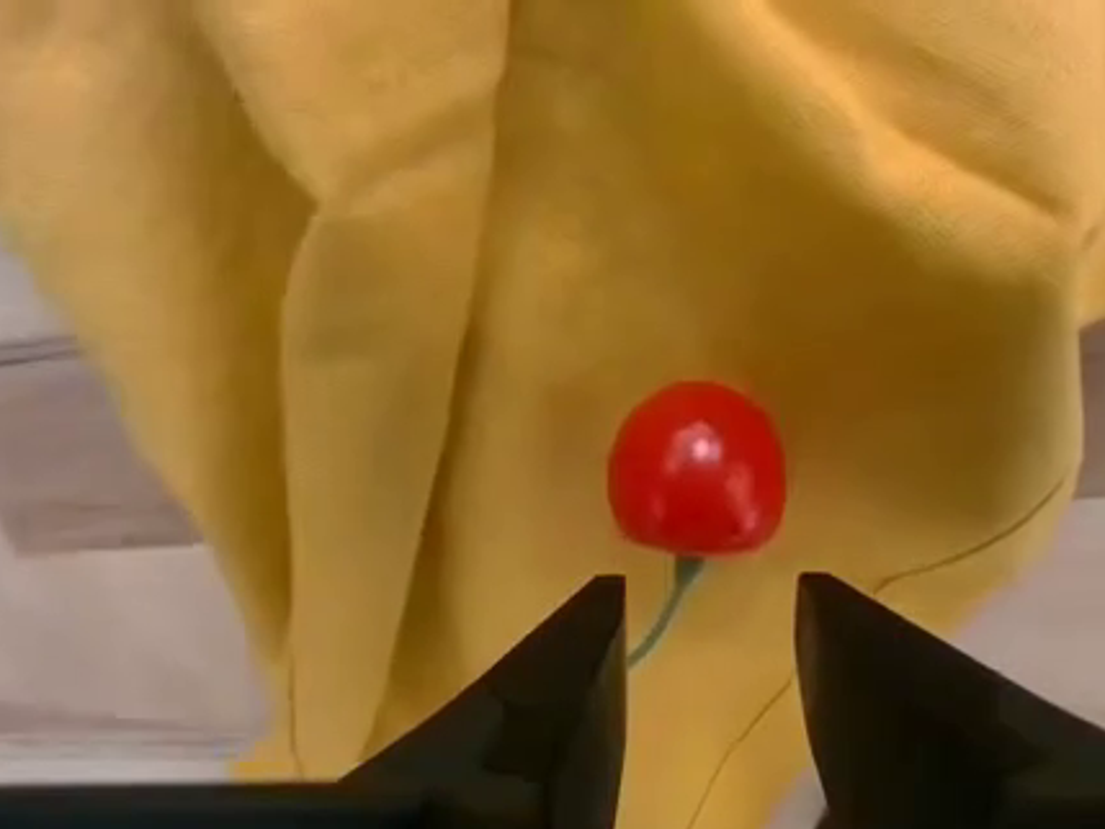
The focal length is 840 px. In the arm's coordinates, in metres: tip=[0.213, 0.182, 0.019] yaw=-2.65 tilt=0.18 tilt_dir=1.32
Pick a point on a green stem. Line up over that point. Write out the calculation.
Green stem: pixel (683, 580)
Spot straight below the gripper: (726, 567)
Gap right in the picture ≈ -0.006 m
Gap up in the picture ≈ -0.011 m
Picture right, in the arm's axes = (cos(yaw), sin(yaw)) = (cos(-2.65), sin(-2.65)) = (-0.882, -0.472)
Picture up, in the arm's axes = (-sin(yaw), cos(yaw)) = (0.472, -0.882)
Move = gap right × picture right + gap up × picture up = -0.006 × (-0.882, -0.472) + (-0.011) × (0.472, -0.882) = (0.000, 0.013) m
New position = tip + move = (0.213, 0.182) + (0.000, 0.013) = (0.213, 0.195) m
Distance to move = √(0.000² + 0.013²) = 0.013 m
Lined up before the move (within 0.02 m)? 0.013 < 0.02, so yes
